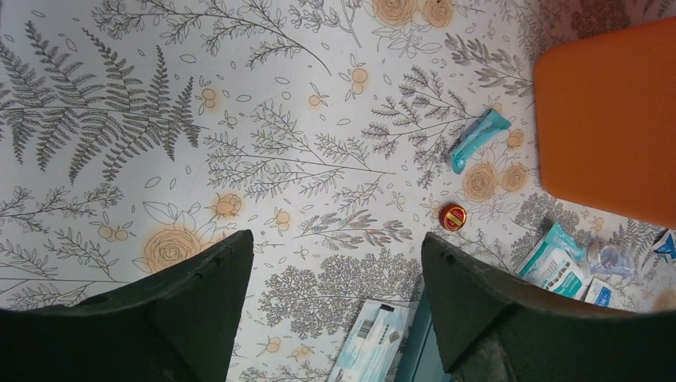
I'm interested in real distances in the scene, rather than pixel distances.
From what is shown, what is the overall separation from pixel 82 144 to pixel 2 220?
7.3 centimetres

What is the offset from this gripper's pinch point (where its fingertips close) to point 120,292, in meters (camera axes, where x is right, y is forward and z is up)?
(-0.048, -0.071, -0.004)

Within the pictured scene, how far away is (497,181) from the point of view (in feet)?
1.11

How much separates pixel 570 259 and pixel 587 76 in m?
0.22

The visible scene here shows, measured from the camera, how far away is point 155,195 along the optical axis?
0.828 feet

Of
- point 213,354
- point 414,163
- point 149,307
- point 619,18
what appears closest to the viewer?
point 149,307

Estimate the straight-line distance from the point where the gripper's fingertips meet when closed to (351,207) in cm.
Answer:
15.1

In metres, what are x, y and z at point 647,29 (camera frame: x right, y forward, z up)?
(0.206, 0.228, 0.111)

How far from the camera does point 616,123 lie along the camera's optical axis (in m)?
0.26

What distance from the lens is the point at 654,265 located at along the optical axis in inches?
17.27

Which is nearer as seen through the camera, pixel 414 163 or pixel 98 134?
pixel 98 134

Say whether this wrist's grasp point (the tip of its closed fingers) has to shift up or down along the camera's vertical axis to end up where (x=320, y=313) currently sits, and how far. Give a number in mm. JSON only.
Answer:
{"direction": "down", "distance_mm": 89}

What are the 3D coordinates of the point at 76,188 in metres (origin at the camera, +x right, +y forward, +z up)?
(-0.184, 0.237, 0.005)

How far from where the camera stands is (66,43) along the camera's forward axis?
0.715 feet

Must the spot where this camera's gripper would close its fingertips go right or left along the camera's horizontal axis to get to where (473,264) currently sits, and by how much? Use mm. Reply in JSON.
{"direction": "right", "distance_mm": 42}

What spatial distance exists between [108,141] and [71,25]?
7.4 centimetres

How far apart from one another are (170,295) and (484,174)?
12.34 inches

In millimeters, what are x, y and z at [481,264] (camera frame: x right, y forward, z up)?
(43, 103, -21)

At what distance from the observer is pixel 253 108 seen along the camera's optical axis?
0.850 feet

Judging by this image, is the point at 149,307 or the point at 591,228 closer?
the point at 149,307

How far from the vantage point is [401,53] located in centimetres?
28.3

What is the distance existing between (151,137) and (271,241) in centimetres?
11.9

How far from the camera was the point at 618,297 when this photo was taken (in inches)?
16.98

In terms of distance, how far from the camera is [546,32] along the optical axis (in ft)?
1.04

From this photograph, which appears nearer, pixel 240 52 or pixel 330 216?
pixel 240 52

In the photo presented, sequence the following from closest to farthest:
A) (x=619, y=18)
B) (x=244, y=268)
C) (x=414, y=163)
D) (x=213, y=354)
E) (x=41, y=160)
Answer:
1. (x=213, y=354)
2. (x=244, y=268)
3. (x=41, y=160)
4. (x=414, y=163)
5. (x=619, y=18)

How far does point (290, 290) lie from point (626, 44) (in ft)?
1.04
